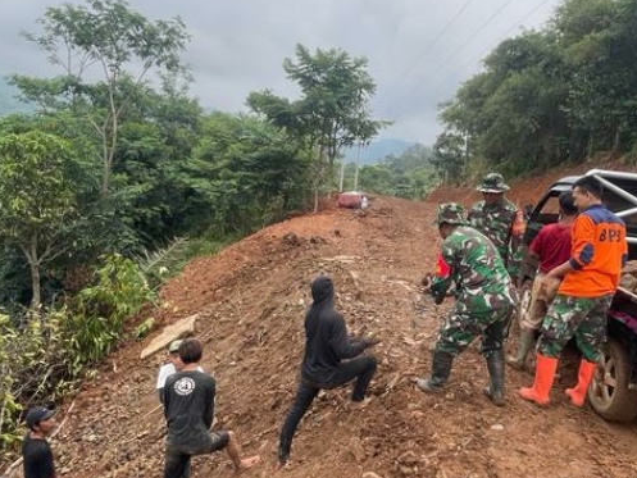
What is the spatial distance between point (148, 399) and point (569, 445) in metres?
5.32

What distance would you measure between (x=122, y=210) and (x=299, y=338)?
43.6 feet

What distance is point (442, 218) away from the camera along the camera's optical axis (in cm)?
444

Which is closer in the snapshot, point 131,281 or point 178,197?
point 131,281

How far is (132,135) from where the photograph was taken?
23651 mm

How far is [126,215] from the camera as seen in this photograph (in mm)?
19337

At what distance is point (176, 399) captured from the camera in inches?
160

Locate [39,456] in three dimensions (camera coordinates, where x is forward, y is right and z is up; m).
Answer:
(4.27, -2.12, -1.67)

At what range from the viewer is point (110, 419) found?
7.24 m

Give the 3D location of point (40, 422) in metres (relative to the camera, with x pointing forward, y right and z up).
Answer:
(4.24, -2.08, -1.39)

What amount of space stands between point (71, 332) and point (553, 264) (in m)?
8.01

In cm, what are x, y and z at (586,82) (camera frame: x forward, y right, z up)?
(2345, 1106, 634)

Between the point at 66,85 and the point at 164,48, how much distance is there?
5.30m

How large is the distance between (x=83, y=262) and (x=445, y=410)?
14269 millimetres

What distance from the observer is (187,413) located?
4027 mm

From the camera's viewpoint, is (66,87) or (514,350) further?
(66,87)

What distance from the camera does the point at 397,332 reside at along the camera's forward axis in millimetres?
5834

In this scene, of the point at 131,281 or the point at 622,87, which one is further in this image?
the point at 622,87

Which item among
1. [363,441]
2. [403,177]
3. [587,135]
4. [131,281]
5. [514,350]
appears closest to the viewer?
[363,441]

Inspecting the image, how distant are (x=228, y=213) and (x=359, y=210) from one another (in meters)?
4.79

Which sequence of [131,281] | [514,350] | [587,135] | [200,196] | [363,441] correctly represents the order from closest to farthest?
[363,441] < [514,350] < [131,281] < [200,196] < [587,135]

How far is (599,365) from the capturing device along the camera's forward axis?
4338 mm

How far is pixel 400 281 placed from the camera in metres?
8.84
